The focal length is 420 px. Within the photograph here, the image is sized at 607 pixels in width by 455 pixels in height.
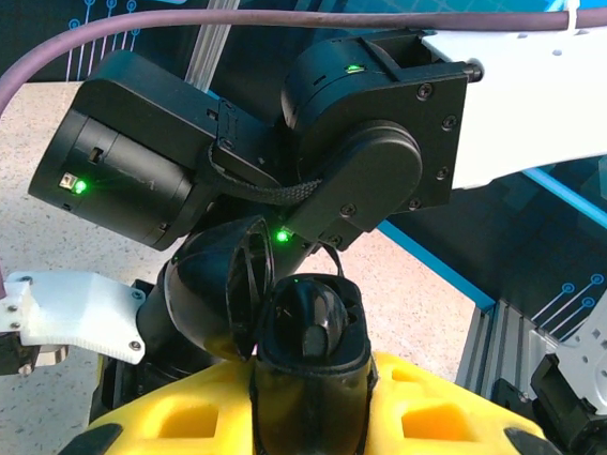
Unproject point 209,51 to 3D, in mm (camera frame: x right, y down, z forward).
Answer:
(-188, -350, 827)

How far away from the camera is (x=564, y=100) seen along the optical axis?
0.541ft

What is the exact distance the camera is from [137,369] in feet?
0.670

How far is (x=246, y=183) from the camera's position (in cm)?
16.5

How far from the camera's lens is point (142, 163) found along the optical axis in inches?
6.37

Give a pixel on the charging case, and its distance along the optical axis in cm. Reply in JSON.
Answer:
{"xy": [310, 383], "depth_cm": 6.5}

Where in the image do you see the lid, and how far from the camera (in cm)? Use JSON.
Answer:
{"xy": [217, 303], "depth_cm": 7.1}

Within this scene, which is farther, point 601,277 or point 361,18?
point 601,277

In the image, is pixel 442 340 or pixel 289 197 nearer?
pixel 289 197

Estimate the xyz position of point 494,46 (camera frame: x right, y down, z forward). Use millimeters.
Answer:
(77, -73, 166)

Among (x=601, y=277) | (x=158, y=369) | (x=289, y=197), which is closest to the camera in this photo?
(x=289, y=197)

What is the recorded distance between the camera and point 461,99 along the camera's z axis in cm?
15.1

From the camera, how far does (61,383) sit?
12.29 inches

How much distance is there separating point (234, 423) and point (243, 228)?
0.126ft

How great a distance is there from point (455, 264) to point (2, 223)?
66.9 centimetres

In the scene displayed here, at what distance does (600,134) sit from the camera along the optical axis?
17.9 cm

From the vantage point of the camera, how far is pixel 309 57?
0.187 metres

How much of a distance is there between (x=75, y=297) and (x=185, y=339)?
0.189 feet

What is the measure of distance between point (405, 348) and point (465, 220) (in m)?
0.301
